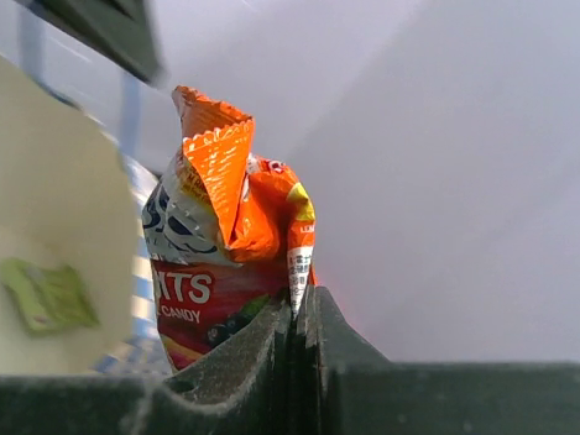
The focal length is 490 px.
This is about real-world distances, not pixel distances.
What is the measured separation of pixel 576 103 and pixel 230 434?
2.631 feet

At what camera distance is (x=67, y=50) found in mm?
685

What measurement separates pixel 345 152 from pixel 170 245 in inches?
33.03

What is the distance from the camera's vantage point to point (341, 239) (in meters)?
0.926

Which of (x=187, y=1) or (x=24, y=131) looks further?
(x=187, y=1)

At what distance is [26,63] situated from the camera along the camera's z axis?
0.675 metres

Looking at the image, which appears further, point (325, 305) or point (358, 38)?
point (358, 38)

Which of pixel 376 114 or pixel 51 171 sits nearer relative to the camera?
pixel 51 171

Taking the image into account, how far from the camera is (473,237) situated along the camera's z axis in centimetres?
76.6

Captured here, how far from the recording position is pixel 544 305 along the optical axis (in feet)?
2.234

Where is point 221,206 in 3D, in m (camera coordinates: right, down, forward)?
(-0.016, -0.002, 0.117)

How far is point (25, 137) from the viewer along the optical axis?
1.619 feet

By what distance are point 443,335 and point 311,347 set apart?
74.1 centimetres

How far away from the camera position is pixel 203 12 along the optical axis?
2.381 ft

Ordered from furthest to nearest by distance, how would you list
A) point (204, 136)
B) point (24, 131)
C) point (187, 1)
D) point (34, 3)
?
point (187, 1), point (24, 131), point (34, 3), point (204, 136)

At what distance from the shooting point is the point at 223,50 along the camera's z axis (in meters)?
0.787

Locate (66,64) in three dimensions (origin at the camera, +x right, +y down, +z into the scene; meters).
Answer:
(-0.306, -0.209, 0.698)

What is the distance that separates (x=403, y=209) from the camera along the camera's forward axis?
851mm

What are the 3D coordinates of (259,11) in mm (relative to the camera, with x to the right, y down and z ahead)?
(-46, -314, 761)

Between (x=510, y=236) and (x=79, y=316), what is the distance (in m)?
0.606

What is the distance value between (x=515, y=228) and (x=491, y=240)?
0.040 metres

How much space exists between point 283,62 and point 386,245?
1.201 feet

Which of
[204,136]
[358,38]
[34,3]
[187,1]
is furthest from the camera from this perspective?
[358,38]
